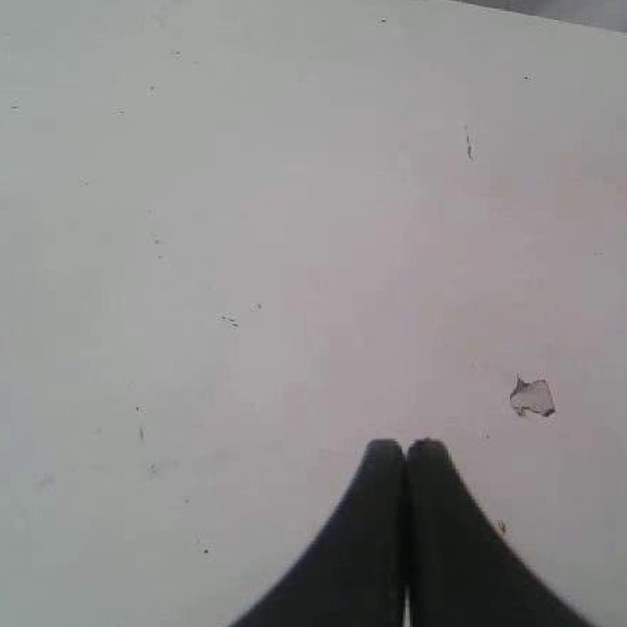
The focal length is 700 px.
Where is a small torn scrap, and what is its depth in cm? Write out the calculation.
Position in the image: (530, 396)
Opposite edges: (510, 397), (550, 397)
Size in pixels = 550 - 510 = 40 px
Real size ≈ 1.9 cm
Depth = focal length × real size / size in pixels = 700 × 1.9 / 40 = 33.2 cm
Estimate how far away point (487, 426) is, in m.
0.302
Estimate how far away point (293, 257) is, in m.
0.361
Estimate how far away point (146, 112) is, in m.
0.437
